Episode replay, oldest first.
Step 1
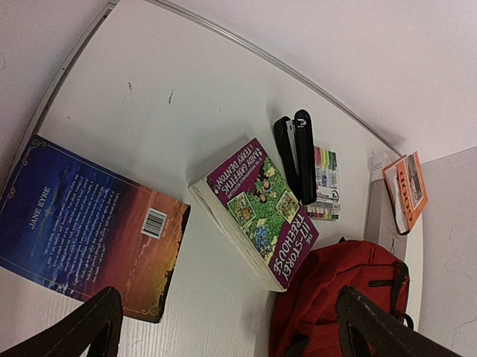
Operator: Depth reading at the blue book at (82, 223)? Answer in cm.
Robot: Looks like 23.1 centimeters.
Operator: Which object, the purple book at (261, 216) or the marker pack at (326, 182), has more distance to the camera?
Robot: The marker pack is the farther one.
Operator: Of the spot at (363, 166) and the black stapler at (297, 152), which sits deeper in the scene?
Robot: The spot at (363, 166).
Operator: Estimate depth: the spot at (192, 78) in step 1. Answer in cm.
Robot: I'd say 38.4 centimeters.
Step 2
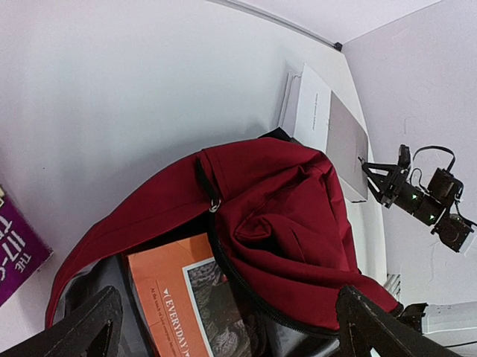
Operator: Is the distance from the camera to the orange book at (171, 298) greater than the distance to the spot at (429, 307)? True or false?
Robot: False.
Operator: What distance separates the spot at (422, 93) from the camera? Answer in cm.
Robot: Approximately 52.9 centimeters.
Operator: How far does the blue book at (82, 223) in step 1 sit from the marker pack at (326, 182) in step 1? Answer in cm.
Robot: About 41.4 centimeters apart.
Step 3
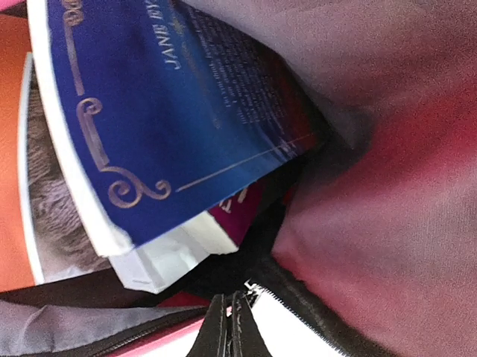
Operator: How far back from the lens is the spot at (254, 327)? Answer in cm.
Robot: I'd estimate 6.8 centimeters.
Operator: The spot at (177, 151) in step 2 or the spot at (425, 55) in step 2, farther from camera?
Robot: Probably the spot at (425, 55) in step 2.
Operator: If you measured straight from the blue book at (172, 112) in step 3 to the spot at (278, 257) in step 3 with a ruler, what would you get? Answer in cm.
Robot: I'd say 9.7 centimeters.
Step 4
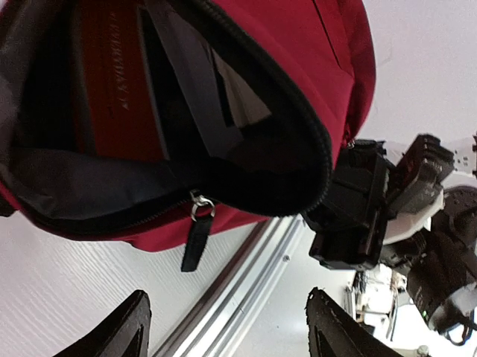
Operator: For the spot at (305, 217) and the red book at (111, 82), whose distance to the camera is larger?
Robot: Looks like the spot at (305, 217).
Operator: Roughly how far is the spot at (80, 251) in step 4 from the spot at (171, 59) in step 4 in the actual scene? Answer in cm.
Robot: About 17.1 centimeters, straight-line.
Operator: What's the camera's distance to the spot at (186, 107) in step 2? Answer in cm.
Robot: I'd estimate 31.7 centimeters.
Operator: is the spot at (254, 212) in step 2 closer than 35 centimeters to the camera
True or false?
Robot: True.
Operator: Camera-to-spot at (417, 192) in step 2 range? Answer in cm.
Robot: Approximately 43.3 centimeters.
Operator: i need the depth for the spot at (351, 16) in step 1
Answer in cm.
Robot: Roughly 39.4 centimeters from the viewpoint.
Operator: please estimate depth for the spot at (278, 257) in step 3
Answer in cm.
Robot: Looks like 13.4 centimeters.
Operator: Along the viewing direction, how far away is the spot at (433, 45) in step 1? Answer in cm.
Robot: 38.4 centimeters or so.
